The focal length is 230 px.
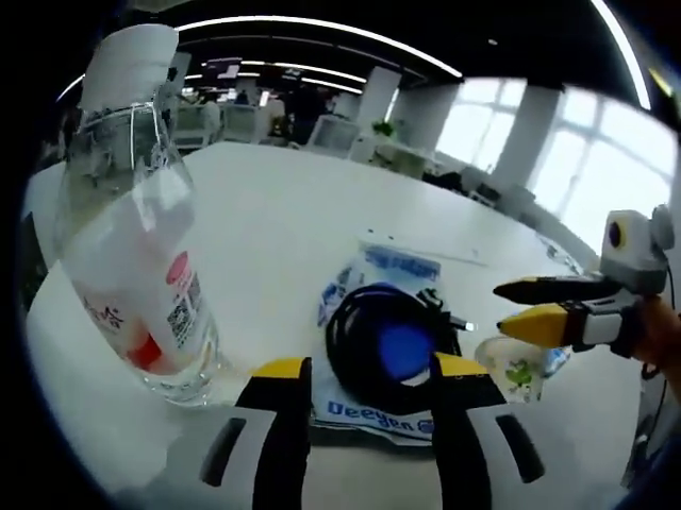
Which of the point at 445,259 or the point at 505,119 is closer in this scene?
the point at 445,259

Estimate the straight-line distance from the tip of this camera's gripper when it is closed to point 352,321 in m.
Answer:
0.05

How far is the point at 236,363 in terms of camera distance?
12.7cm

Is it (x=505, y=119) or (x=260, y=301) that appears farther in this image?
(x=505, y=119)

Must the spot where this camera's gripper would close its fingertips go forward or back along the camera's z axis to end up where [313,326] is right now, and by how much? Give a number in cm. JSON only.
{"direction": "forward", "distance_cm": 5.3}

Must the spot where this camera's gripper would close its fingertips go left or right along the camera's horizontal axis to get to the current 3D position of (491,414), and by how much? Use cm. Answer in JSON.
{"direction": "right", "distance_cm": 4.9}

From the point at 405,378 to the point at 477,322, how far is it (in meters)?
0.15

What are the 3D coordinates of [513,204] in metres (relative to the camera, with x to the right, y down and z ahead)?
(1.417, -0.548, 1.742)

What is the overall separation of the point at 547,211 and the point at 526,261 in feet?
7.06

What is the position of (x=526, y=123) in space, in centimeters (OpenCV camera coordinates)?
(219.2, -186.7, 200.5)

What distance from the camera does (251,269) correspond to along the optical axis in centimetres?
20.6

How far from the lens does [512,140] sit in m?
2.27

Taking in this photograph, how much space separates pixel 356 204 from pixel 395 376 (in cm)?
34.4

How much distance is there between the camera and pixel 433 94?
12.967ft

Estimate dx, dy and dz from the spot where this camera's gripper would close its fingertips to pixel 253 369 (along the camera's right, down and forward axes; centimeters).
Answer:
(-7.2, 2.3, 0.5)

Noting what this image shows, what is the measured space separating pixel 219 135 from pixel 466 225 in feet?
8.43

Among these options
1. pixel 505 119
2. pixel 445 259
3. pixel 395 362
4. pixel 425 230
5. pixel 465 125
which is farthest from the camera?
pixel 465 125

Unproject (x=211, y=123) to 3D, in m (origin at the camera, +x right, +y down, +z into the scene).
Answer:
(-1.640, -1.502, 1.684)

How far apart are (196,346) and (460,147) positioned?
165.38 inches

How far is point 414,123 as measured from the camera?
4582 mm

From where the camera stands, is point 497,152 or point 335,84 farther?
point 335,84

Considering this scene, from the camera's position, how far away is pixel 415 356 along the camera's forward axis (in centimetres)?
16.7

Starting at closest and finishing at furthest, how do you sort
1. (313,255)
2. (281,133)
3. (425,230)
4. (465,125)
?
(313,255)
(425,230)
(281,133)
(465,125)

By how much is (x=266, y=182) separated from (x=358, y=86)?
5.80m

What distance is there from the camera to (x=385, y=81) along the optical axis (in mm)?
4219

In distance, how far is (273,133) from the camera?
204.6 centimetres

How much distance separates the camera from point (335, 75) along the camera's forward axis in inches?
162.20
